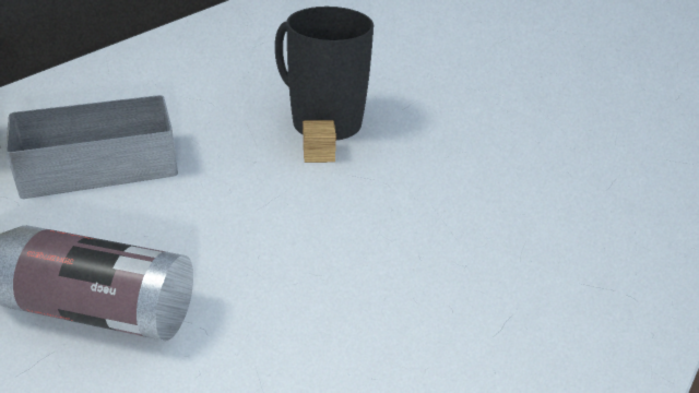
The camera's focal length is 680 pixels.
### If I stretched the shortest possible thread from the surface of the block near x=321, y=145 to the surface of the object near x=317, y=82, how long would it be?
0.3 in

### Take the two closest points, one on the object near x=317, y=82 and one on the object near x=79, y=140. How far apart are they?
5.3 in

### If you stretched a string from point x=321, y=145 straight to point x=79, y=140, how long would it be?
10.2 in

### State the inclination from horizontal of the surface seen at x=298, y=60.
89°

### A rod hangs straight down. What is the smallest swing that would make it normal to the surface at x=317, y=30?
89°

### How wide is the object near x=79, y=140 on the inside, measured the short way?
2.9 in

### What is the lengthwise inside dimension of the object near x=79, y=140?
5.8 in

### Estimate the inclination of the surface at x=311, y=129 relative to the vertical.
90°

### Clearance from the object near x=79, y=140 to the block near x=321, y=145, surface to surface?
5.2 in

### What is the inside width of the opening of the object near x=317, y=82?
3.5 in

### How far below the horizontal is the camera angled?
37°

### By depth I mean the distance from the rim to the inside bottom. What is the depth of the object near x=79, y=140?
2.0 in

